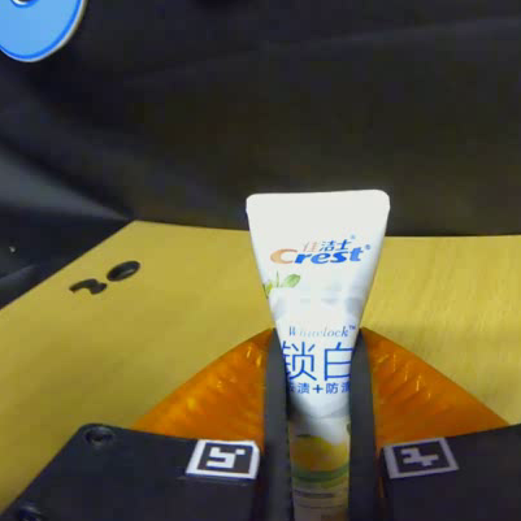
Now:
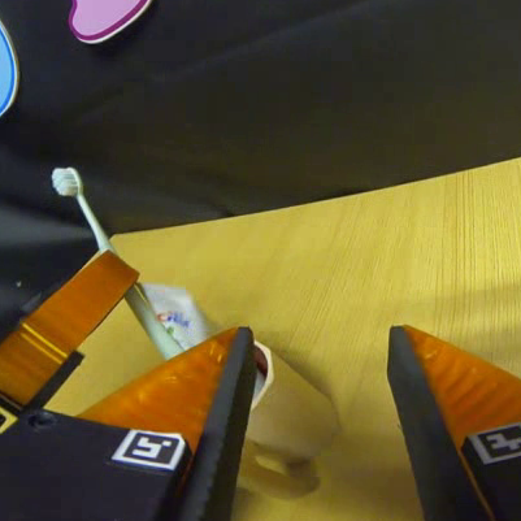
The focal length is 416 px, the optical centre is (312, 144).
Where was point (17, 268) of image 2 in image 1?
[14, 231]
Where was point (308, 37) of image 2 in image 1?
[484, 38]
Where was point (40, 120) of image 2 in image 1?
[94, 69]
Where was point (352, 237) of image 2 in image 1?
[453, 287]
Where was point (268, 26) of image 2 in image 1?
[439, 13]
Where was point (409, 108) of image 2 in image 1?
out of view
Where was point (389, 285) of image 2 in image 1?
[503, 355]
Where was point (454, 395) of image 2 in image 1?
on the gripper
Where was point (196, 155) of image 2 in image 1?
[278, 152]
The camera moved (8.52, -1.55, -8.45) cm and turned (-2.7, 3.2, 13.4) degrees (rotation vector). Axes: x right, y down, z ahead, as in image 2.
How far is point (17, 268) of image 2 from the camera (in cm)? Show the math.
In image 1: (14, 231)
Lens distortion: too large to triangulate
Depth ~ 71.3 cm
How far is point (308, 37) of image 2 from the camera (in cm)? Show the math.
In image 1: (484, 38)
Lens distortion: too large to triangulate
Depth ~ 35.3 cm
